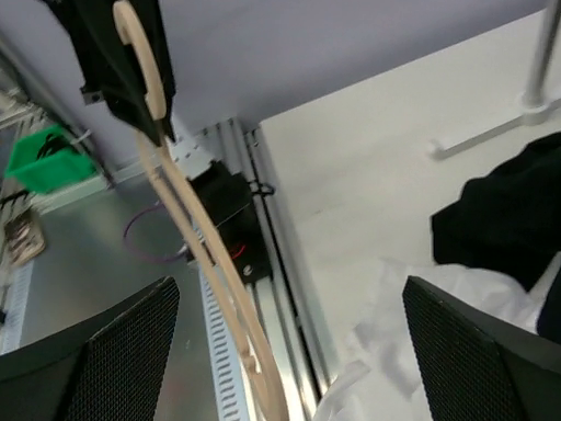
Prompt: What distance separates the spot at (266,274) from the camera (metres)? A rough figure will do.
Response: About 0.66 metres

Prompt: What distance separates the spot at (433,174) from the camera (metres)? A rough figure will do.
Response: About 0.68 metres

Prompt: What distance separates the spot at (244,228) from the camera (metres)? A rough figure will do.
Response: About 0.69 metres

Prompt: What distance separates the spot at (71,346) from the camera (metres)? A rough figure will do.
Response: About 0.09 metres

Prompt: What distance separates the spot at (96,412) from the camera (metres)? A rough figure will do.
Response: About 0.09 metres

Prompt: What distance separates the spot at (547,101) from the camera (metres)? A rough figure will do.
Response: About 0.67 metres

